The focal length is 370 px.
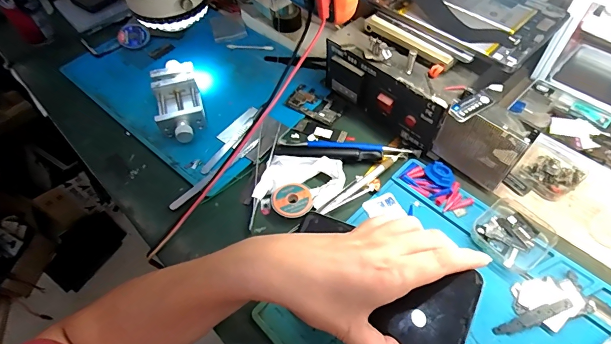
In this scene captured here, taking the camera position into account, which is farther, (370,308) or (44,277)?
(44,277)

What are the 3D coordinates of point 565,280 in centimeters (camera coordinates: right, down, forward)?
(24.1, 10.0, 34.0)

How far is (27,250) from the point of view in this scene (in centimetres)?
112.3

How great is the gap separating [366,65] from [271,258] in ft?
0.826

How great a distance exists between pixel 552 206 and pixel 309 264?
0.296 m

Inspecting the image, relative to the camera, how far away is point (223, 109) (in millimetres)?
501

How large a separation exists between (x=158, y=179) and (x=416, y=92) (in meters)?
0.309

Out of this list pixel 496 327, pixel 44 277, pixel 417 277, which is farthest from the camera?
pixel 44 277

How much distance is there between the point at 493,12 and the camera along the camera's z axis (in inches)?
15.89

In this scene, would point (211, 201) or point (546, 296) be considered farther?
point (211, 201)

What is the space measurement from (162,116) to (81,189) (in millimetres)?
891

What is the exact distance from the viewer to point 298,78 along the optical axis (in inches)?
20.06

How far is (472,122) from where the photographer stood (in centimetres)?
36.1

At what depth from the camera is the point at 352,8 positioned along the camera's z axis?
359 mm

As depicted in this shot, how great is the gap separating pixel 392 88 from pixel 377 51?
43 millimetres

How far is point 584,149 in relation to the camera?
43.1 centimetres

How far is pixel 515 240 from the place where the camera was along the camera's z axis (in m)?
0.363

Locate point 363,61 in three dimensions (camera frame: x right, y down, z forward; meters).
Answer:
(0.065, -0.123, 0.412)

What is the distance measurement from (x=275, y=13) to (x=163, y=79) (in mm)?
176

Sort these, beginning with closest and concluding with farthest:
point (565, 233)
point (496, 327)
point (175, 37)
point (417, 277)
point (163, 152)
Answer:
point (417, 277) → point (496, 327) → point (565, 233) → point (163, 152) → point (175, 37)

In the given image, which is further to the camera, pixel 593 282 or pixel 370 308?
pixel 593 282

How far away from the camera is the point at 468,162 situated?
15.60 inches

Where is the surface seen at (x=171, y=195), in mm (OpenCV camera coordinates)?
(-151, 27, 417)
